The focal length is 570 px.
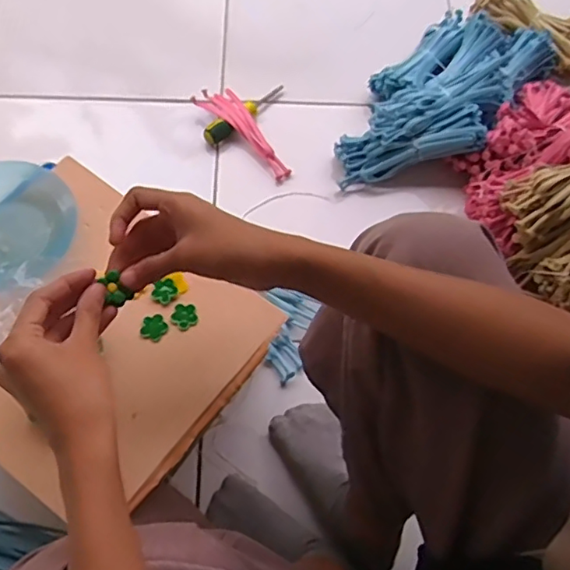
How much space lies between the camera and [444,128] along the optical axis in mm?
782

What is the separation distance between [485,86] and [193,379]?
1.930ft

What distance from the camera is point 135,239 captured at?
0.413 metres

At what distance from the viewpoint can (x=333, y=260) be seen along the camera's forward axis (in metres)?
0.367

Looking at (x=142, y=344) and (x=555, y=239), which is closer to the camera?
(x=142, y=344)

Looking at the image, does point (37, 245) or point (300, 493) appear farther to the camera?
point (300, 493)

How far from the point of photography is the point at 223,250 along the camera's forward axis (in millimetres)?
375

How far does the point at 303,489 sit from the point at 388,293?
1.193 feet

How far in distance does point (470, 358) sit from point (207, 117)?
0.624 m

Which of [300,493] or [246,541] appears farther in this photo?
[300,493]

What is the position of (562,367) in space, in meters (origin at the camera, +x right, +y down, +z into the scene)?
(0.173, 0.052, 0.354)

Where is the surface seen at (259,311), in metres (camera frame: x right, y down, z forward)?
(-0.022, 0.022, 0.488)

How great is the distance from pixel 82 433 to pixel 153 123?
2.111 feet

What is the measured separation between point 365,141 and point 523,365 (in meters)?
0.516

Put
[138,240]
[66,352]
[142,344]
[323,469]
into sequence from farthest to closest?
[323,469]
[142,344]
[138,240]
[66,352]

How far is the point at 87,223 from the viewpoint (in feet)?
1.751

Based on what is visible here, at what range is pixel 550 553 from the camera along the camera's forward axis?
31.5 cm

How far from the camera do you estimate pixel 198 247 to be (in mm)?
377

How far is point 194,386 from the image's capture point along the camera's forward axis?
476 millimetres

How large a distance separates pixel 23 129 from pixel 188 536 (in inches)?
27.39

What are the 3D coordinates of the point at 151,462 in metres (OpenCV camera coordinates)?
(-0.105, 0.139, 0.444)

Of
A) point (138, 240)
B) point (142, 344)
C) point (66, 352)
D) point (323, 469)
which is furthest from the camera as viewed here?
point (323, 469)

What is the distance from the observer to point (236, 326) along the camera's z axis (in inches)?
19.23
